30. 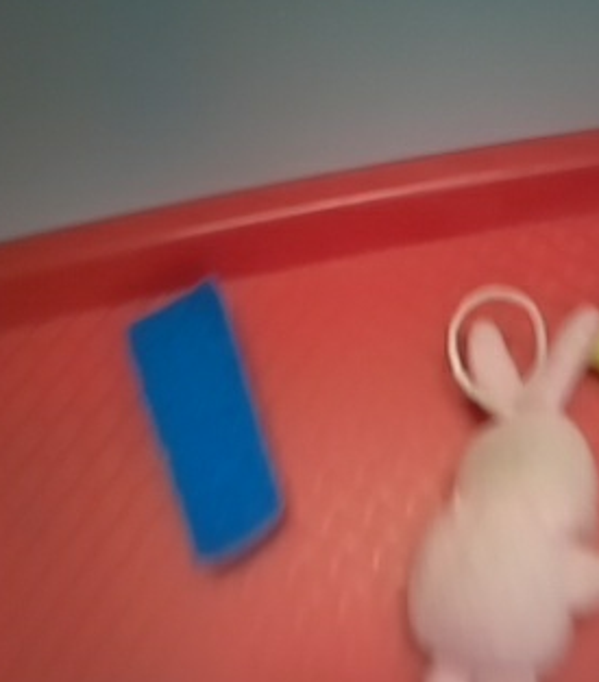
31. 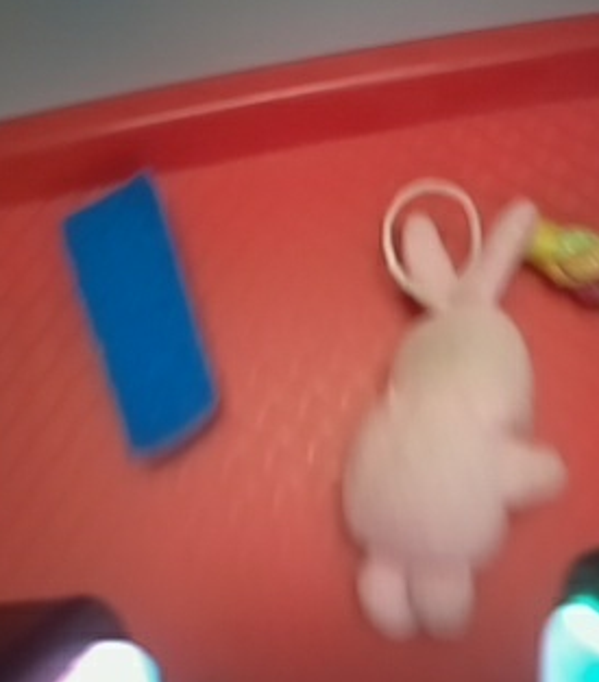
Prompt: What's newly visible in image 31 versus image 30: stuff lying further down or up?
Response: Down

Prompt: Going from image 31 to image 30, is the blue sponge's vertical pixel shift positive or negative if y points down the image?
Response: Positive

